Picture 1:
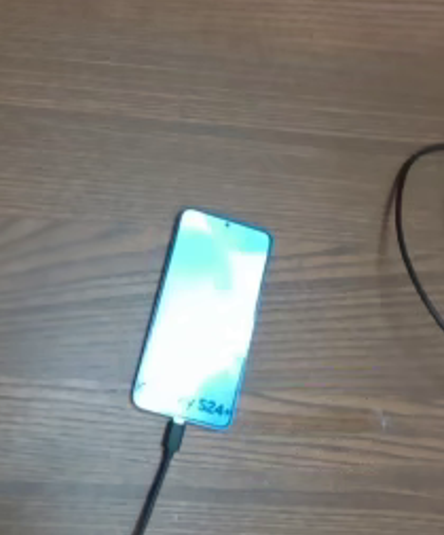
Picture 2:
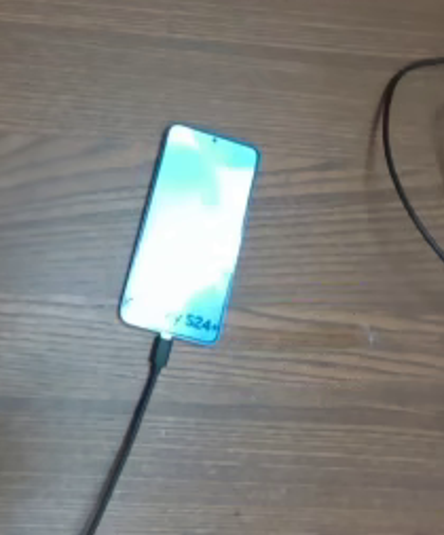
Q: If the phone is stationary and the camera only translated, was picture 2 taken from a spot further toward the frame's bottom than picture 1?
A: Yes.
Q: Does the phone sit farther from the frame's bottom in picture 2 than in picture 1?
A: Yes.
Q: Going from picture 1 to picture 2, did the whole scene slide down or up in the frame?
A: Up.
